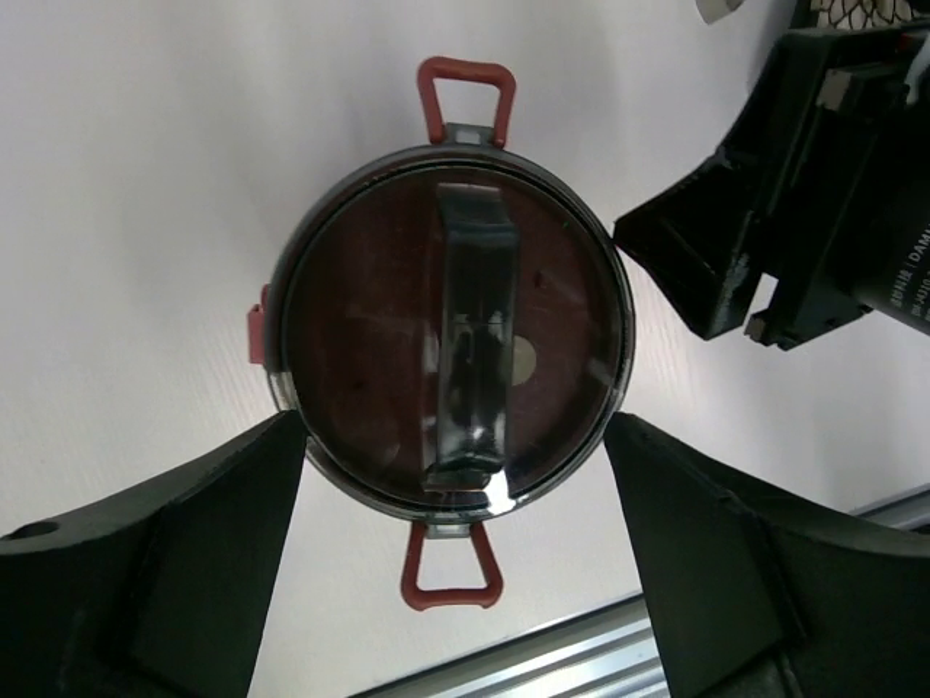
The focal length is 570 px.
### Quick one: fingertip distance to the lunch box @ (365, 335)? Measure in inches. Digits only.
3.0

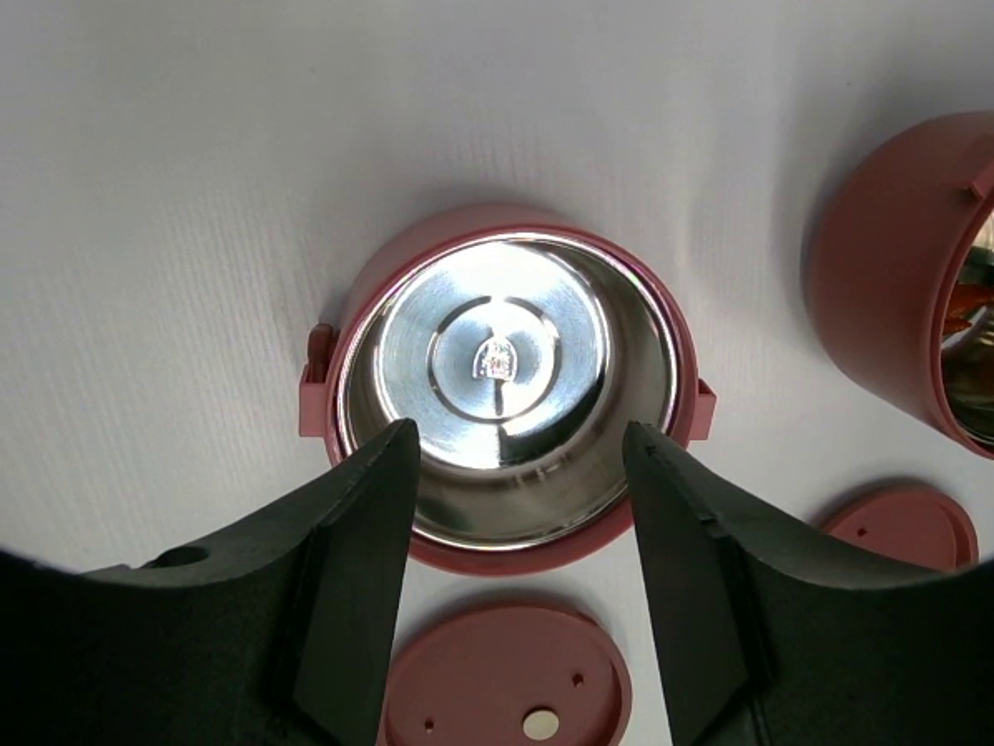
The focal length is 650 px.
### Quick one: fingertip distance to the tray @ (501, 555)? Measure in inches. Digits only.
5.4

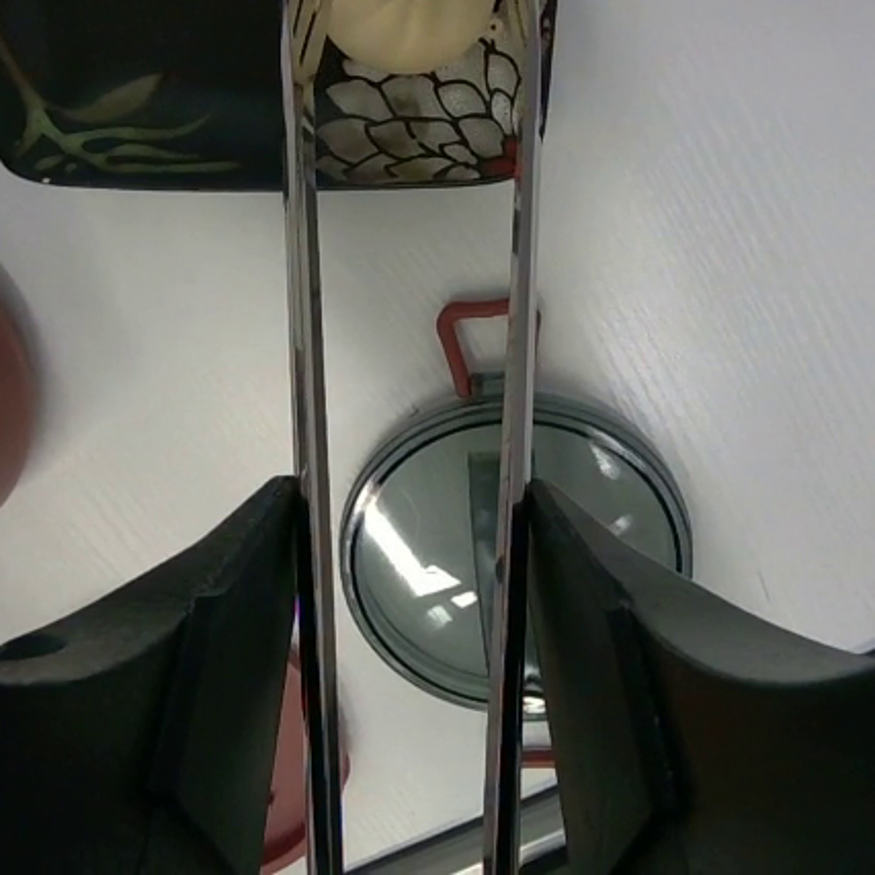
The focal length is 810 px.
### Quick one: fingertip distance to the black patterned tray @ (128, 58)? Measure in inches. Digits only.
8.2

